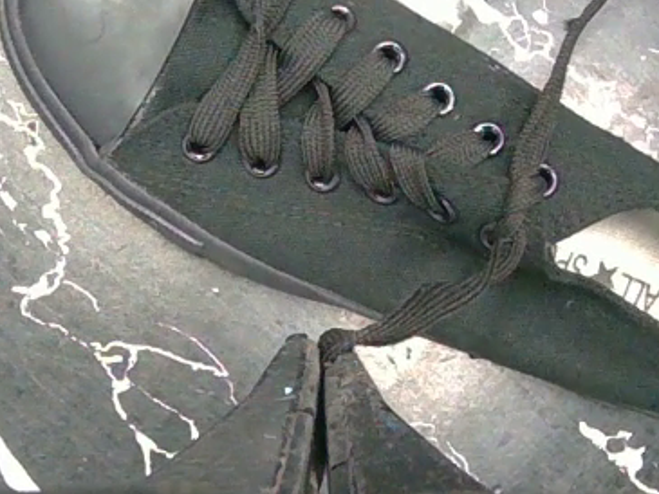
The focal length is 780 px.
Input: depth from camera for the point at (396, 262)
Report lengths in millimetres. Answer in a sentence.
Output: The estimated depth of the point at (396, 262) from the camera is 212 mm.
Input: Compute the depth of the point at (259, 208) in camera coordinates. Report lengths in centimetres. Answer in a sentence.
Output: The z-distance from the camera to the point at (259, 208) is 21.0 cm.
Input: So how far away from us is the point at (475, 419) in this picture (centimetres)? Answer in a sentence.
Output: From the lens, the point at (475, 419) is about 25.2 cm away.
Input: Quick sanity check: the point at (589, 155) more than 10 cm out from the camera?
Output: yep
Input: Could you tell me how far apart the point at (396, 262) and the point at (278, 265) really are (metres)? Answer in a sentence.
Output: The distance from the point at (396, 262) to the point at (278, 265) is 0.032 m.
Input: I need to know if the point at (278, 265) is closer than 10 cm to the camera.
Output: nope
